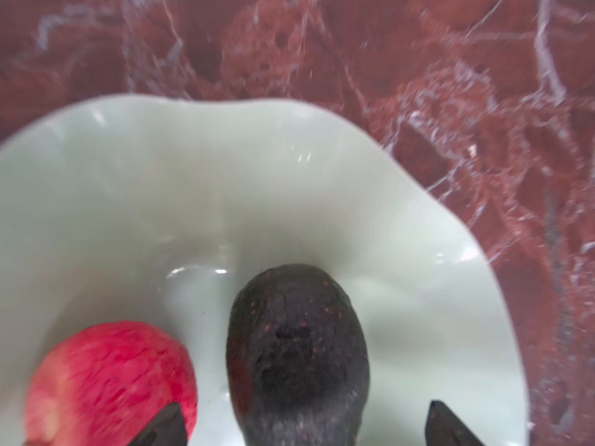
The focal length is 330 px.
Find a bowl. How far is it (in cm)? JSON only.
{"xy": [129, 209], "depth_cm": 11.9}
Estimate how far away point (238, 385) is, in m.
0.12
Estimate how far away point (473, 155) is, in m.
0.20
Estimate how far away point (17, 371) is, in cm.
12.1
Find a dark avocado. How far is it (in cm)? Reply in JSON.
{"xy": [295, 348], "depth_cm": 11.2}
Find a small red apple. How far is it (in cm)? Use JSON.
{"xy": [119, 370], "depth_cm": 11.0}
